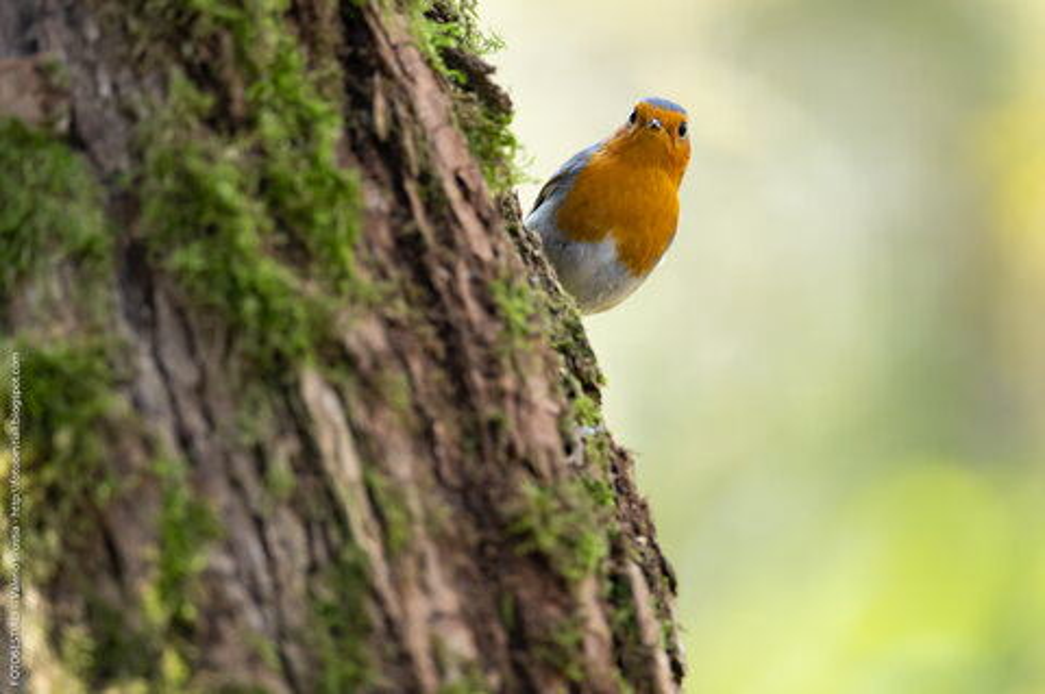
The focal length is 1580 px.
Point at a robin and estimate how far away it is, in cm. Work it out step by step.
Location: (615, 205)
Edge pixels: (571, 292), (669, 101)
Apparent size = √((669 − 571)² + (292 − 101)²) = 215 px
Physical size ≈ 9.5 cm
Depth = focal length × physical size ÷ apparent size = 1580 × 9.5 ÷ 215 = 69.8 cm
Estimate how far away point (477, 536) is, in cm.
40.2
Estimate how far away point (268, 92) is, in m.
0.404
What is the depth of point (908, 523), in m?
0.926
